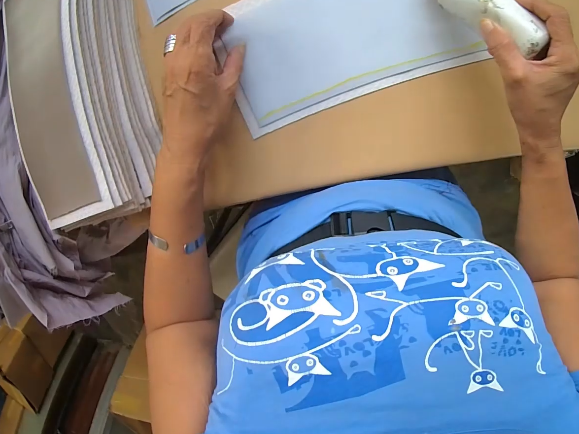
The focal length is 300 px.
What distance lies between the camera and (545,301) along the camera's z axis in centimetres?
18.5

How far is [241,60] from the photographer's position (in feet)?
0.762

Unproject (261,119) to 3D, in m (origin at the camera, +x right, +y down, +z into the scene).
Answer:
(-0.029, -0.089, 0.271)

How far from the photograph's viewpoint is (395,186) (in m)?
0.273

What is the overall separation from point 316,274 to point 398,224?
0.100 metres

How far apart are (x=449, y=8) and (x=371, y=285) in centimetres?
22.1

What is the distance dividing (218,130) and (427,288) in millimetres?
189

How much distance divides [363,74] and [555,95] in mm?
165

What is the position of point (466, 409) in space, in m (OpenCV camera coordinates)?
(0.087, 0.107, 0.118)

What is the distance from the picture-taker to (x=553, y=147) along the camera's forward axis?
159 millimetres

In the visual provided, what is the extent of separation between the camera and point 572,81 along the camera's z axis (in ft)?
0.387

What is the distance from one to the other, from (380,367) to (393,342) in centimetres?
1.7

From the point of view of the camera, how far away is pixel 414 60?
0.759ft

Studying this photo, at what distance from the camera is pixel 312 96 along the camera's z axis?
0.259 meters

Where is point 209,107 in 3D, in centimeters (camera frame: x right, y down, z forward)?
(-6.4, -8.0, 21.2)

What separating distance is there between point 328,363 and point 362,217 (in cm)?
13.4

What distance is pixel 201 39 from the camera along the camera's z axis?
0.185 meters

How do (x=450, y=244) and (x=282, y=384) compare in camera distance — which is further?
(x=450, y=244)

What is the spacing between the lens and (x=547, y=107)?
0.140 metres
